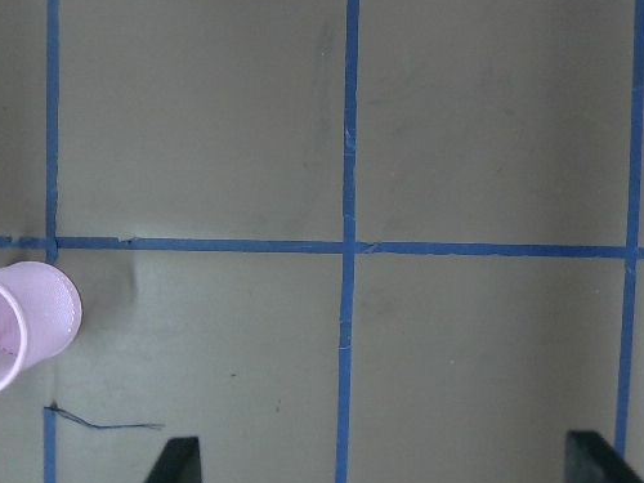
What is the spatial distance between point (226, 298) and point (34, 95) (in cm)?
22.8

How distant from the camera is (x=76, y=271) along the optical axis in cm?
50.4

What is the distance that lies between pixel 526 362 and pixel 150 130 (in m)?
0.37

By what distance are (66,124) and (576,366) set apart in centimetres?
47.2

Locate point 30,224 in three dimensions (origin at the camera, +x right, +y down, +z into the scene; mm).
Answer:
(-242, -14, 501)

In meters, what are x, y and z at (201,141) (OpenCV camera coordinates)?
(-0.099, -0.083, 0.495)

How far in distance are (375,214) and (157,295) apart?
0.19 metres

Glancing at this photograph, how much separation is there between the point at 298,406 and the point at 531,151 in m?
0.29

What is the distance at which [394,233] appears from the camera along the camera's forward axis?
499 mm

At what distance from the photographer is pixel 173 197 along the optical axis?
49.8cm

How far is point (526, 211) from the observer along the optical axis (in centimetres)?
49.7

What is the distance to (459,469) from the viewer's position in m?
0.51

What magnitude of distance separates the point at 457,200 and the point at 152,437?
1.069ft

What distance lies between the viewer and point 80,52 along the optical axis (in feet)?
1.61

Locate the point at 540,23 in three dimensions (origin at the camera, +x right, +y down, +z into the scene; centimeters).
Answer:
(17.9, -17.9, 48.6)

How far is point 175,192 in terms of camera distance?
0.50 m

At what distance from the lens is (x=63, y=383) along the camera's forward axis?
0.51 m

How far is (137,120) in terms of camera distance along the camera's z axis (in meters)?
0.49
